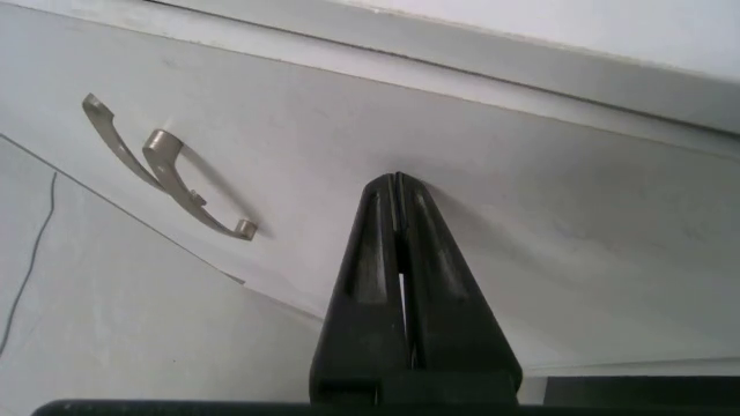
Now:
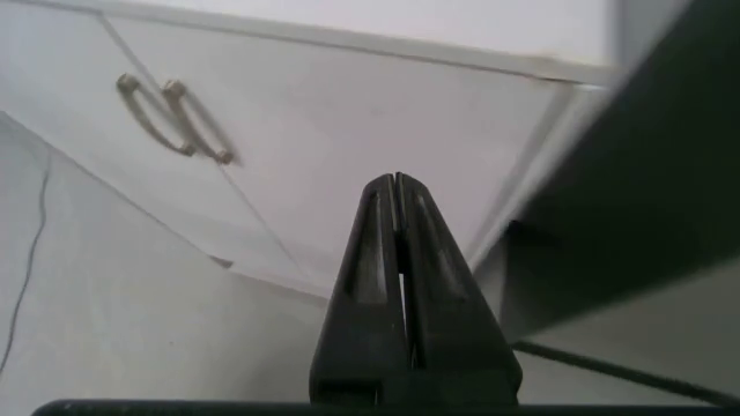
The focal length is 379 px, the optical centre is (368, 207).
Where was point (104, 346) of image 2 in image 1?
[103, 354]
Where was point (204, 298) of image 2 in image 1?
[213, 311]
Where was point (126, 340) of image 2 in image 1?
[127, 350]
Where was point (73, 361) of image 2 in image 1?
[69, 367]
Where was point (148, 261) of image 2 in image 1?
[157, 264]
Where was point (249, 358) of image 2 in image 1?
[257, 386]
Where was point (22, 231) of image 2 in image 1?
[31, 218]
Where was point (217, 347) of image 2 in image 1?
[224, 369]
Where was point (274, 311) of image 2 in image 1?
[289, 335]
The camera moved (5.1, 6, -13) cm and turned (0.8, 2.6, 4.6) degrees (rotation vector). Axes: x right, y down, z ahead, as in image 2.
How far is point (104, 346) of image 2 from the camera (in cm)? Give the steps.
Match in image 1: (103, 354)
Lens distortion: small
Corrected for the turn = (103, 354) rotated by (-0.8, -2.6, -4.6) degrees = (88, 387)
Disparity in y = 387 - 346 = 41 px
Pixels from centre = 387 - 207 = 180 px
Depth = (focal length · move down - pixels from centre · move ahead) / disparity = (379 · 6 - 180 · (-13)) / 41 = (2274 - (-2340)) / 41 = 4614 / 41 = 112.5 cm
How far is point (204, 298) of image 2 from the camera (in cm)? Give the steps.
Match in image 1: (213, 311)
Lens distortion: small
Corrected for the turn = (213, 311) rotated by (-0.8, -2.6, -4.6) degrees = (201, 332)
Disparity in y = 332 - 298 = 34 px
Pixels from centre = 332 - 207 = 125 px
Depth = (focal length · move down - pixels from centre · move ahead) / disparity = (379 · 6 - 125 · (-13)) / 34 = (2274 - (-1625)) / 34 = 3899 / 34 = 114.7 cm
